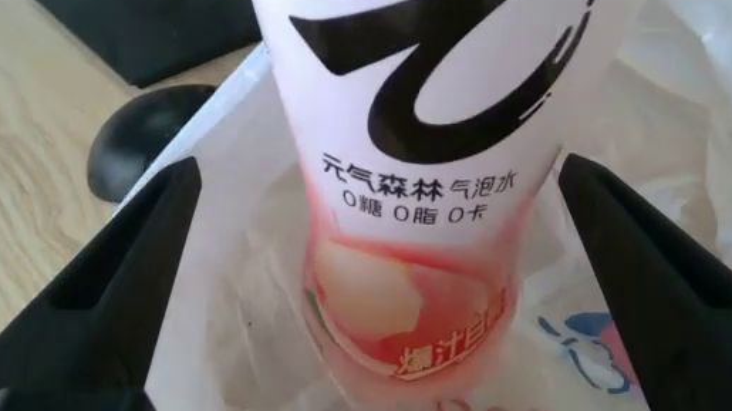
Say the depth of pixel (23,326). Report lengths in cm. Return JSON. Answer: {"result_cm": 6.8}
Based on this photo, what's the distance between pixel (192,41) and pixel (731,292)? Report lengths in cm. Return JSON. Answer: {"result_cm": 29.4}
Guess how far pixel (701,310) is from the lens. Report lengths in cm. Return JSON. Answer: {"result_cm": 7.6}
